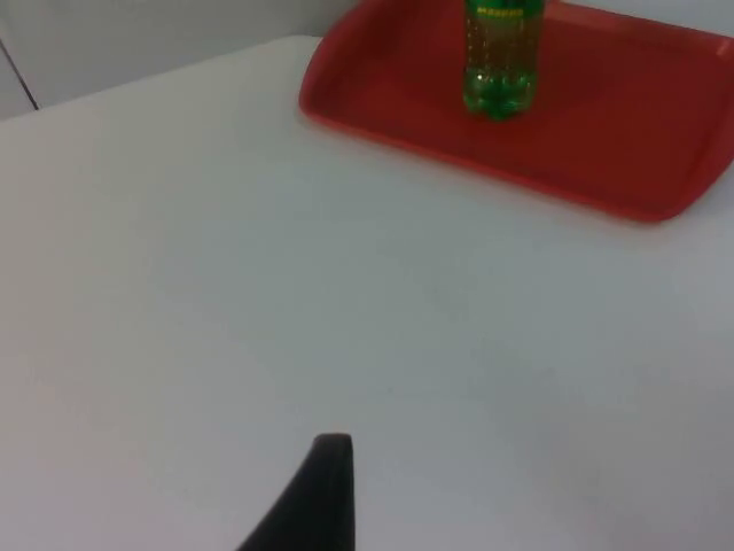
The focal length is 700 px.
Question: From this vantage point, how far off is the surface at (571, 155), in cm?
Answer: 58.2 cm

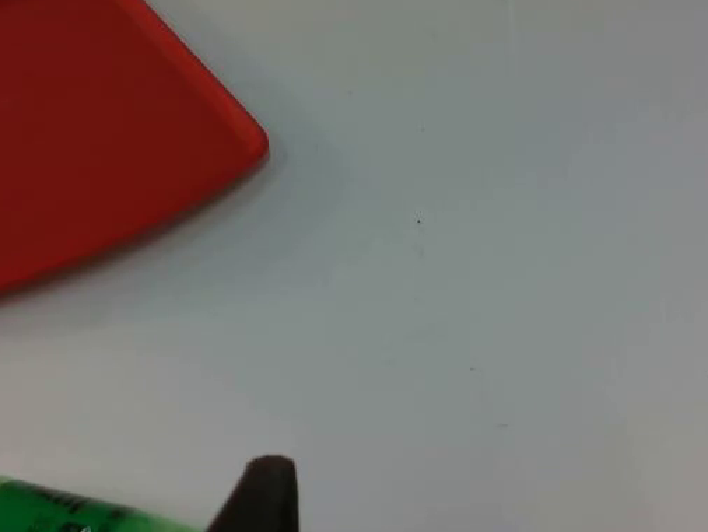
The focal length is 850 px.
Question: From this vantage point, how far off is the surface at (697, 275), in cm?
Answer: 49.6 cm

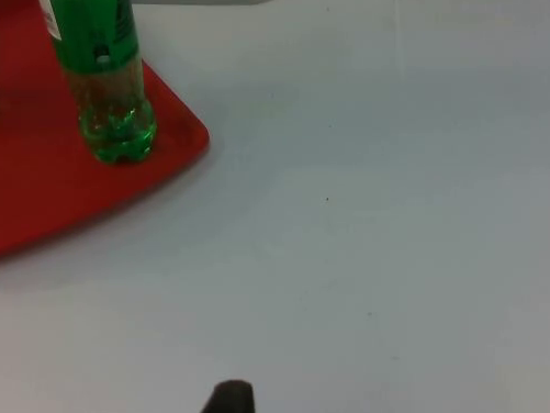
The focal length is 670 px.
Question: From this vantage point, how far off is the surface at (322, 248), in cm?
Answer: 49.4 cm

